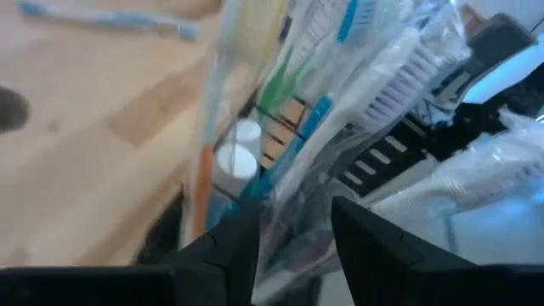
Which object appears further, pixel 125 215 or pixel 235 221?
pixel 125 215

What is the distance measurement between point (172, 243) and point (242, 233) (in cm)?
13.7

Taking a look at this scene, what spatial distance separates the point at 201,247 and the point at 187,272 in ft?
0.10

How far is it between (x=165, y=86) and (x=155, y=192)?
129 mm

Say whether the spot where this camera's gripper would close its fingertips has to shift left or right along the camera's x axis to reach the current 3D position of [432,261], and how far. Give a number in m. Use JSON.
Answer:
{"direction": "right", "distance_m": 0.024}

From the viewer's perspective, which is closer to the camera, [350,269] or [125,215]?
[350,269]

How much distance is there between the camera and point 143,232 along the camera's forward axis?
197mm

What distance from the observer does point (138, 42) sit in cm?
31.2

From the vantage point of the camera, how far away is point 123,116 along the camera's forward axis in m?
0.25

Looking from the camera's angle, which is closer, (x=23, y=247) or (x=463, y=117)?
(x=23, y=247)

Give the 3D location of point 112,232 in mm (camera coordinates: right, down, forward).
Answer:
(-111, 53, 187)

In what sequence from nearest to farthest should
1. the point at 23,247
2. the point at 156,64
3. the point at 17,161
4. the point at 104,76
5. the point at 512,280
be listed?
1. the point at 512,280
2. the point at 23,247
3. the point at 17,161
4. the point at 104,76
5. the point at 156,64

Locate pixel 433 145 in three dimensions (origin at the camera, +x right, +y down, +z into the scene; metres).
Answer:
(0.313, -0.019, 0.538)

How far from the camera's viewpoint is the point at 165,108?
10.85 inches

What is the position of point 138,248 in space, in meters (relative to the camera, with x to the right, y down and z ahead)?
(-0.094, 0.064, 0.190)

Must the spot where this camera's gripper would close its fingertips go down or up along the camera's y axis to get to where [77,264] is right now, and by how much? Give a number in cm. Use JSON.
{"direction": "down", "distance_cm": 4.8}

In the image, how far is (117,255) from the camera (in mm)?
181

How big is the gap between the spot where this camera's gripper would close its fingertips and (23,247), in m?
0.17

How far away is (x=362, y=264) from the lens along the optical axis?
0.257 feet

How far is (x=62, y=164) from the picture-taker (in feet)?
0.65

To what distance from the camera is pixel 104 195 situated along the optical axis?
0.20m

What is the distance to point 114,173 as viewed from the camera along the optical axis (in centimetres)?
21.2

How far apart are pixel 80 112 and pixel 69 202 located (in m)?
0.08

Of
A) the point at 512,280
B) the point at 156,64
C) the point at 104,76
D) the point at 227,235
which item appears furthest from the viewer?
the point at 156,64

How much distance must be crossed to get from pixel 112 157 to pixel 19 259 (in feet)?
0.28

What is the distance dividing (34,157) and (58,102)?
0.184 feet

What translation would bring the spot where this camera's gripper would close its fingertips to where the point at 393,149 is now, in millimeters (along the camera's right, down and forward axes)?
(231, -32, 446)
